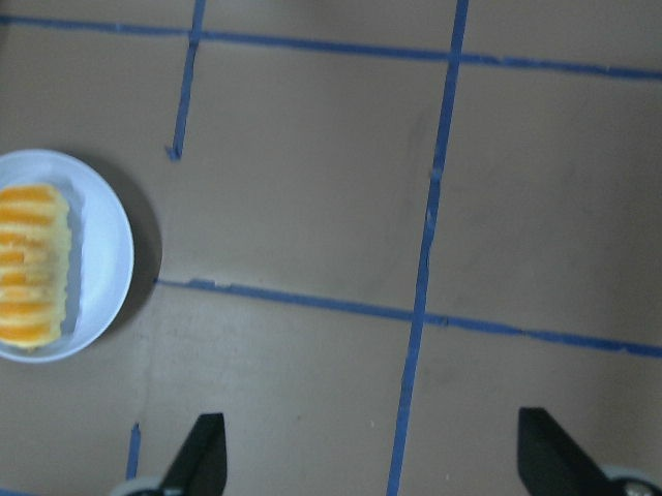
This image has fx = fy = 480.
> For alignment with the plate at 101,240, how much vertical motion in the tool frame does the gripper need (cm)?
up by 3.8 cm
> For alignment with the bread at 35,235, how much vertical motion in the tool frame does the gripper need (cm)?
up by 4.5 cm
> Find the left/right offset of the bread at 35,235 relative to the tips of the gripper. (in cm)
left by 27.7 cm
> how far is the plate at 101,240 in front of gripper along the direction its pointing
(in cm)
approx. 30.3 cm
> Does aligning the hand with the plate at 101,240 involve moving right? (Y/N)
N
